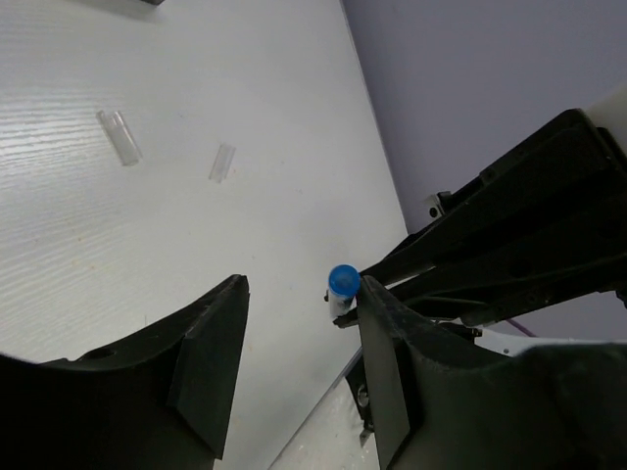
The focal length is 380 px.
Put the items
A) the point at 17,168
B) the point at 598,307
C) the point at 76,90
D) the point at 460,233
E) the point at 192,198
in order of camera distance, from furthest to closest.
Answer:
the point at 598,307 > the point at 192,198 > the point at 76,90 > the point at 17,168 > the point at 460,233

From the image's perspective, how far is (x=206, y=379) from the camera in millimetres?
94

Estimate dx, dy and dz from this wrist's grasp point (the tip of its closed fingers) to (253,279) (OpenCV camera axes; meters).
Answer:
(-0.060, 0.025, 0.252)

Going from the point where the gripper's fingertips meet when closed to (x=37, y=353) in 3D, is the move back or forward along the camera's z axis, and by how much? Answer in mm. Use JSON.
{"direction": "forward", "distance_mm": 91}

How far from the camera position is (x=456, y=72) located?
0.668 metres

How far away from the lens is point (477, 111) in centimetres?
67.2

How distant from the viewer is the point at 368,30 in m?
0.716

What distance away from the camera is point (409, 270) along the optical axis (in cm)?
16.6

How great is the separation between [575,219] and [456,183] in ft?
2.036

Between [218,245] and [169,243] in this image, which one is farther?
[218,245]

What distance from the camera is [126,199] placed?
0.303m

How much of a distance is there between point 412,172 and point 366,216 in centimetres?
20.6

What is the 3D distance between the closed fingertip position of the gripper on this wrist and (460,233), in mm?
71

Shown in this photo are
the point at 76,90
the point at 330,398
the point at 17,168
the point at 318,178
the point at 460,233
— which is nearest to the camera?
the point at 460,233

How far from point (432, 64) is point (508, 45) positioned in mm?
124

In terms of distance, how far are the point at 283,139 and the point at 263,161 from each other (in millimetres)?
54

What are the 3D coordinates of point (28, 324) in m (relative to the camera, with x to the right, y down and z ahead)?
(-0.182, 0.053, 0.240)

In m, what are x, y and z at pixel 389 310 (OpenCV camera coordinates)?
(0.020, 0.019, 0.103)

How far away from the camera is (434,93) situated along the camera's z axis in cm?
69.7

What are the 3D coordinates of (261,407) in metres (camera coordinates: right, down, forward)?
(-0.056, 0.169, 0.386)

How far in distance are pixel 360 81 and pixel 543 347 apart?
0.708 meters

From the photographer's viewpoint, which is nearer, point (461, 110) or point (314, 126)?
point (314, 126)

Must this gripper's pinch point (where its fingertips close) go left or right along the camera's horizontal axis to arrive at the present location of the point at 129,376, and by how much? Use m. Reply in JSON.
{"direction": "left", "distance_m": 0.022}

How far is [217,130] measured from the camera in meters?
0.391

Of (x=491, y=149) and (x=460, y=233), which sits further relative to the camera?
(x=491, y=149)

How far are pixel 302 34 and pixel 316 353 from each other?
1.448 ft

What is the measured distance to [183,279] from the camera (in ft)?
1.097
